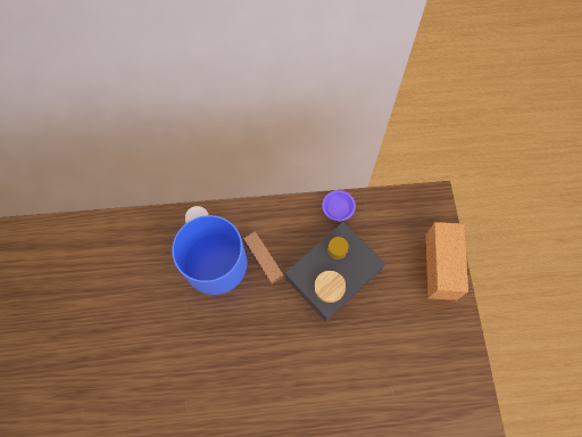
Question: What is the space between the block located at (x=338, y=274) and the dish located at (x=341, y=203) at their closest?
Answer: 1.0 cm

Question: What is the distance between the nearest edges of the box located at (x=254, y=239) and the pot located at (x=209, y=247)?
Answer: 0.7 cm

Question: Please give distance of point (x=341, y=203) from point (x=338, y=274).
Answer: 14.7 cm

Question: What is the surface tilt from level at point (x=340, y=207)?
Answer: 0°

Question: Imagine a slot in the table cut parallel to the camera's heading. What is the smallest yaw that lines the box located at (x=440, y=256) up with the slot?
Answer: 5°

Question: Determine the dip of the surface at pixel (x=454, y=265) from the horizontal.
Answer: 0°

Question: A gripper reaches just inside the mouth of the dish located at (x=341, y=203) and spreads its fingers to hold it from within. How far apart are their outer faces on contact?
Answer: 4.9 cm

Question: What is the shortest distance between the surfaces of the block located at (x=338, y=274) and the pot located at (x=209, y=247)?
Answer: 6.7 cm

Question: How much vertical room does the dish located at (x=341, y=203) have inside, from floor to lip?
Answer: 1.0 cm

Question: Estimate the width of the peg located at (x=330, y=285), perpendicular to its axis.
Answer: 4.8 cm

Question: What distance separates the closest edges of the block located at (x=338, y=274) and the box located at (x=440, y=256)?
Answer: 7.4 cm

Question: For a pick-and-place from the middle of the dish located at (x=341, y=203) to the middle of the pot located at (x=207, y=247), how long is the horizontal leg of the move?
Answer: 23.1 cm

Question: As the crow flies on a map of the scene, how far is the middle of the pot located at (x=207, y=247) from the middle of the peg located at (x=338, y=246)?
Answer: 20.2 cm

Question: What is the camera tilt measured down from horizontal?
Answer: 69°

